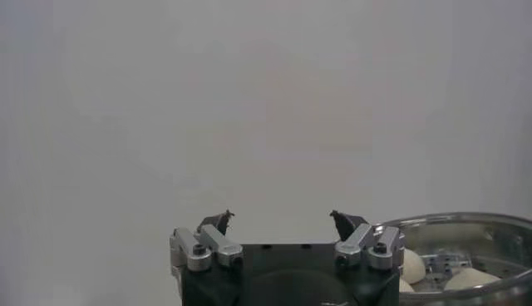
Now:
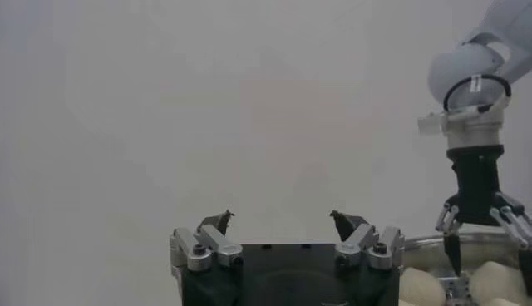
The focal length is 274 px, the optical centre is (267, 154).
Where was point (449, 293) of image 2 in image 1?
[429, 268]
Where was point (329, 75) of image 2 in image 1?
[322, 61]
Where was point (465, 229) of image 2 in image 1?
[447, 209]
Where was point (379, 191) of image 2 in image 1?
[369, 175]
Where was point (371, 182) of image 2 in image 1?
[362, 167]
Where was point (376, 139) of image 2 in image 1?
[366, 124]
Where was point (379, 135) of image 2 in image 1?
[370, 120]
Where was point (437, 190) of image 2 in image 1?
[425, 174]
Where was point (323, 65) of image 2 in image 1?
[316, 51]
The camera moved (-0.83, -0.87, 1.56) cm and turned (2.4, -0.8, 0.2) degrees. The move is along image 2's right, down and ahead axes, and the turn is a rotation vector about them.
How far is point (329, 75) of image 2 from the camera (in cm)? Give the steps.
In image 1: (322, 61)
Lens distortion: small
With the camera's turn undone = (322, 61) rotated by (-2.4, 0.8, -0.2) degrees = (325, 73)
Shift in x = 325 - 329 = -4 px, too small to triangulate
Estimated depth ~ 69.8 cm
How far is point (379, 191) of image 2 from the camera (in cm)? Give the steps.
In image 1: (369, 175)
Lens distortion: small
With the camera's turn undone = (369, 175) rotated by (-2.4, 0.8, -0.2) degrees = (374, 186)
Shift in x = 374 - 379 = -5 px, too small to triangulate
Estimated depth ~ 68.7 cm
